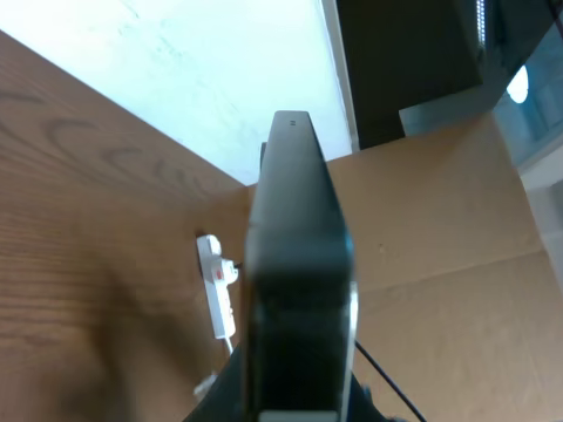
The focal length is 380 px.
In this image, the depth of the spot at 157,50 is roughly 0.528 metres.
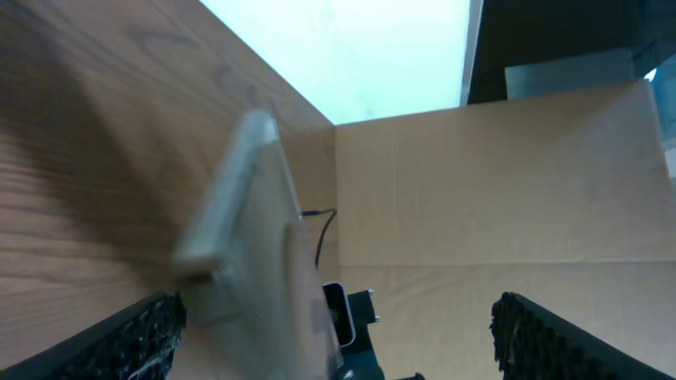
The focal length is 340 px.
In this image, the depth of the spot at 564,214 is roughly 0.787 metres.
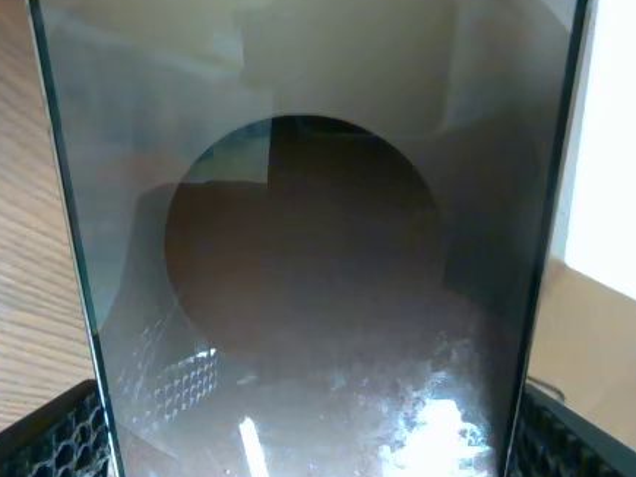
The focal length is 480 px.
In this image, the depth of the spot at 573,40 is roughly 0.068 metres.
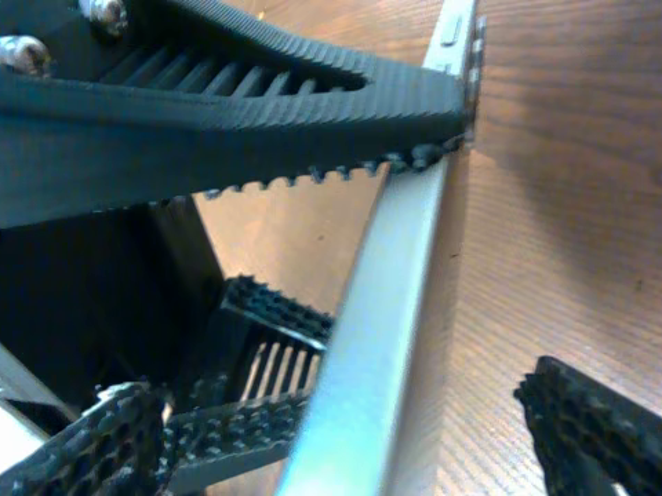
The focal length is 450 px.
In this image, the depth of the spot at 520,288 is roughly 0.213 metres.
